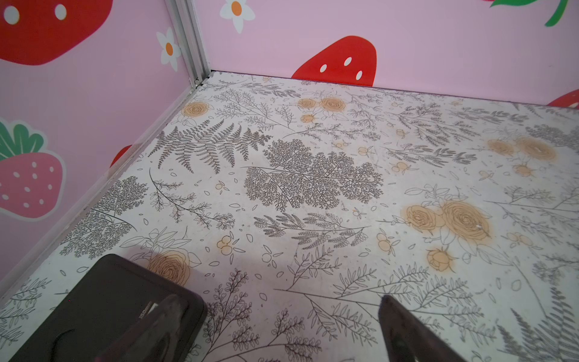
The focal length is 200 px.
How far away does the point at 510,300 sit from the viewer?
15.5 centimetres

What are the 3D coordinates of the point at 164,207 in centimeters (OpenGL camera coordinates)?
(-12.2, -1.7, -21.2)

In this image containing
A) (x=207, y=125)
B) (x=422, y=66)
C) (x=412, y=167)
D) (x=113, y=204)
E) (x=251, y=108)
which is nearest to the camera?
(x=113, y=204)

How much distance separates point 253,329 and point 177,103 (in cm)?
40.1

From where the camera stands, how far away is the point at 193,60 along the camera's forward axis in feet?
1.332

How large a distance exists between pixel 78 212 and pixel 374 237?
1.113 ft

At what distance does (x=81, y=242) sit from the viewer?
19.0 cm

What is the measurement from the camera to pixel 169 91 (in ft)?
1.233

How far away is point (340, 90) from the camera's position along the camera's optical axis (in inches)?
13.71

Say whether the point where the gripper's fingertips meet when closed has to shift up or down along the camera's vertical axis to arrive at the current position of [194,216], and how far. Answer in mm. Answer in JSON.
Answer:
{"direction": "up", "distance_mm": 26}

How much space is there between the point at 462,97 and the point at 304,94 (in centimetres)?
26.2

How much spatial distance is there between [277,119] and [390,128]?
16.2 cm

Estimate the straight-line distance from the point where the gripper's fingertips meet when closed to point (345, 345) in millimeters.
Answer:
83

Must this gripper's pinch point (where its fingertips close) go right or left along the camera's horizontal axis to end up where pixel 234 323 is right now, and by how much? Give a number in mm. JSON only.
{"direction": "left", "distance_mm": 34}

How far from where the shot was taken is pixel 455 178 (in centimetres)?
22.9

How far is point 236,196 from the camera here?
218mm

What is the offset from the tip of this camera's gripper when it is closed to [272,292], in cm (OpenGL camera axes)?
(-0.6, -2.6, -6.8)

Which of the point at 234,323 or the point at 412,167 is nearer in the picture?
the point at 234,323

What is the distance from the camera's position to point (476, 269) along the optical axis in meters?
0.169

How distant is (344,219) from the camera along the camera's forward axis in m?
0.200

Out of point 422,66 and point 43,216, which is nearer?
point 43,216

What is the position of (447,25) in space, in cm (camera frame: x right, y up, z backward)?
(25.3, 23.4, -30.8)

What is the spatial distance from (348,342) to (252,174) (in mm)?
171

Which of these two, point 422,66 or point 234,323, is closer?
point 234,323

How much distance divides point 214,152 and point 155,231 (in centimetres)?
11.1

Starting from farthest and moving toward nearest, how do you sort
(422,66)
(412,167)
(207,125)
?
(422,66)
(207,125)
(412,167)

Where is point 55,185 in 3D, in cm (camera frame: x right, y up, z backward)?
(-25.9, 0.5, -23.1)
